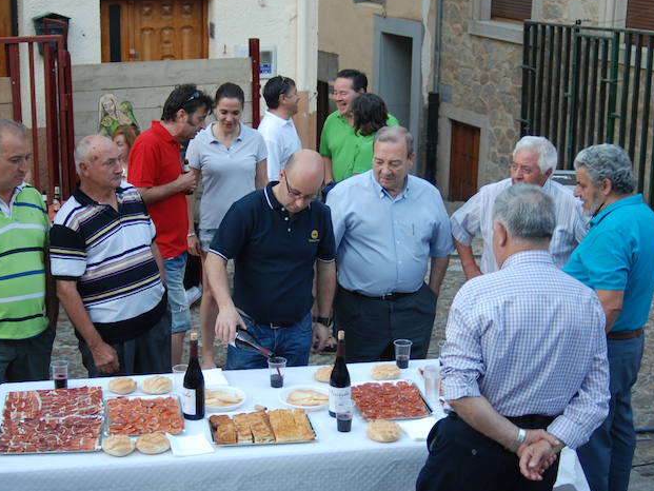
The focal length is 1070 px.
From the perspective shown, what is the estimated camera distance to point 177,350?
661 centimetres

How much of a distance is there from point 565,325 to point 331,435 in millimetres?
1093

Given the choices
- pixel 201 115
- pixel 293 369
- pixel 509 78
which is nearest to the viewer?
pixel 293 369

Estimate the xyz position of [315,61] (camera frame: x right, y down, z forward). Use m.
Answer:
(-0.13, -2.03, 11.82)

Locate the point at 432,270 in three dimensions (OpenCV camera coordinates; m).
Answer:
(0.56, 0.13, 5.71)

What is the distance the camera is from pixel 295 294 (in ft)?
17.0

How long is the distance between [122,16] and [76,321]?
7.15 m

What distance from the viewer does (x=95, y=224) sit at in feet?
15.8

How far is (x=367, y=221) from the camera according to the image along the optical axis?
5.35 meters

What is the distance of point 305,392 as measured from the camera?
175 inches

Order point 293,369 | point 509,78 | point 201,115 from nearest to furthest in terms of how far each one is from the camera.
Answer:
1. point 293,369
2. point 201,115
3. point 509,78

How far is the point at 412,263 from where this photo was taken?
17.6ft

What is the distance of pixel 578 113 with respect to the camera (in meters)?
13.2

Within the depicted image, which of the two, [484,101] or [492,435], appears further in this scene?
[484,101]

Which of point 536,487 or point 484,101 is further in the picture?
point 484,101

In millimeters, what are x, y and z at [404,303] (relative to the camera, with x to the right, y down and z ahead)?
(394, 296, 5410)

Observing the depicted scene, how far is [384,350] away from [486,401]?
6.56 ft

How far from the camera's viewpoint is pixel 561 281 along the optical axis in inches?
139

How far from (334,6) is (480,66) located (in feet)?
20.1

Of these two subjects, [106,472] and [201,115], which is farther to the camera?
[201,115]

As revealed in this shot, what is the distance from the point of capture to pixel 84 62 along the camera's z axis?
36.5ft

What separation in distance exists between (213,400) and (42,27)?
295 inches

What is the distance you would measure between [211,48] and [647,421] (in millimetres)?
6935
